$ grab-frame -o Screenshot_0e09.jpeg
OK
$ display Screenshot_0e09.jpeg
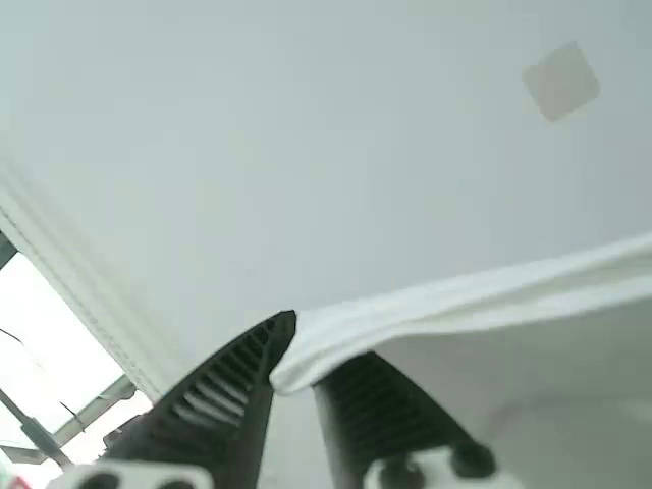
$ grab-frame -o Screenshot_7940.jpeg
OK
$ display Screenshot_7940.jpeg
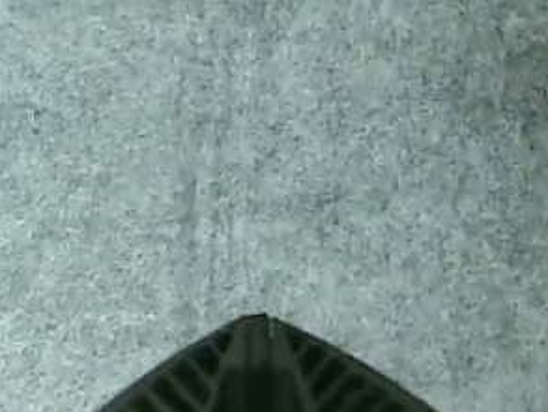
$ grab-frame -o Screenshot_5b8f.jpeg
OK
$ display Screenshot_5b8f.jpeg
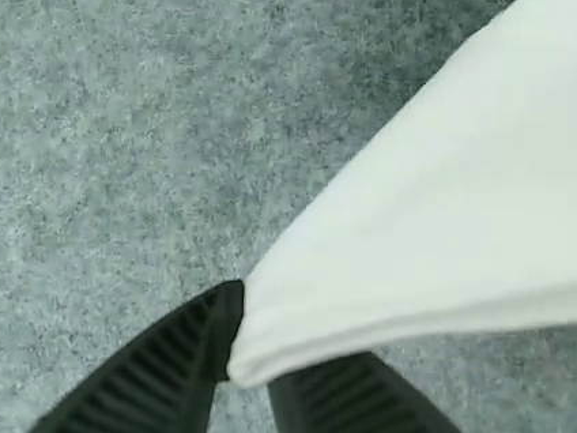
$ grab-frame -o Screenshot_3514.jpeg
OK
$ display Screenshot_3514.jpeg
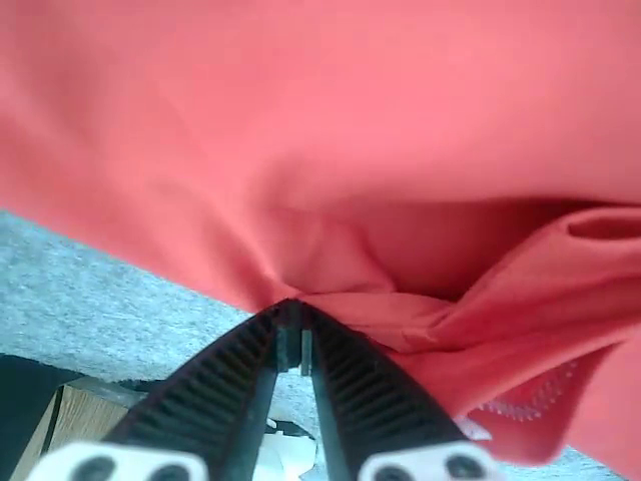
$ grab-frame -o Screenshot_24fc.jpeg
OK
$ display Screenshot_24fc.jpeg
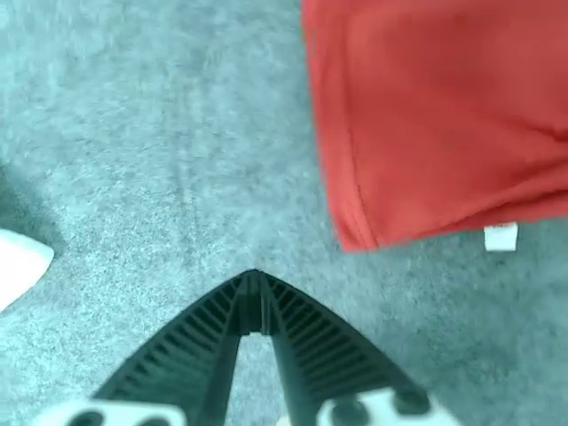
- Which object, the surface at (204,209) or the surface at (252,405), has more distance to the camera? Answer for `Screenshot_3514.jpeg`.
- The surface at (204,209) is the more distant one.
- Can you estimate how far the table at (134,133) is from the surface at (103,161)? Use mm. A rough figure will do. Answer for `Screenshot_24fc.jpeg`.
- Straight line: 25 mm.
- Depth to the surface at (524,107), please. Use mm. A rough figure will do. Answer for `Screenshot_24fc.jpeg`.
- Looks like 206 mm.
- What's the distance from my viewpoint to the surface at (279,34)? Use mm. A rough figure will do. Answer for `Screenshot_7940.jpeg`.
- Estimated at 259 mm.
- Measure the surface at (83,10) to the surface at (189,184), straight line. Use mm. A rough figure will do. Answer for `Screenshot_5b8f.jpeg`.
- That's roughly 71 mm.
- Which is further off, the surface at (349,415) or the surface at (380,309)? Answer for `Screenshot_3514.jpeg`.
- The surface at (380,309) lies farther out.
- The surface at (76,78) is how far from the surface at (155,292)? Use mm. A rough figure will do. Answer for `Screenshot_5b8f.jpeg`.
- That's roughly 80 mm.
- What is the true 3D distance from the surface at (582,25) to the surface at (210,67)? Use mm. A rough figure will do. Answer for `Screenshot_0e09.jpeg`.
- approx 433 mm
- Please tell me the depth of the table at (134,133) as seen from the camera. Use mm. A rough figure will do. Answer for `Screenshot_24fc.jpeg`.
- That's 223 mm.
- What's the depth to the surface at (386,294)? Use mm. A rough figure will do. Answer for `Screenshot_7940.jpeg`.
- It's roughly 258 mm from the lens.
